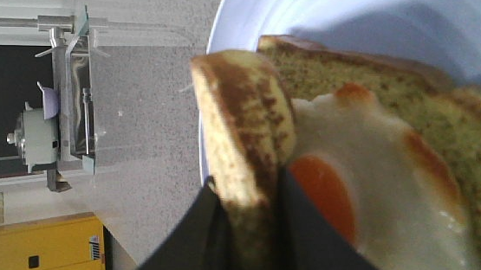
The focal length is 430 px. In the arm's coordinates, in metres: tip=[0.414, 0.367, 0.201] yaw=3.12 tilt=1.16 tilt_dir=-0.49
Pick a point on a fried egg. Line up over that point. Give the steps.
Fried egg: pixel (380, 185)
Spot straight below the gripper: (377, 191)
Error right in the image ≈ 0.002 m
Error up in the image ≈ 0.002 m
Image right, in the arm's axes = (cos(yaw), sin(yaw)) = (cos(3.12), sin(3.12)) = (-1.000, 0.022)
Image up, in the arm's axes = (-sin(yaw), cos(yaw)) = (-0.022, -1.000)
Move = error right * image right + error up * image up = 0.002 * (-1.000, 0.022) + 0.002 * (-0.022, -1.000) = (-0.002, -0.002) m
New position = tip + move = (0.414, 0.367) + (-0.002, -0.002) = (0.412, 0.365) m
Length of the move = sqrt((-0.002)^2 + (-0.002)^2) = 0.003 m
Lined up already (within 0.02 m)? 0.003 < 0.02, so yes
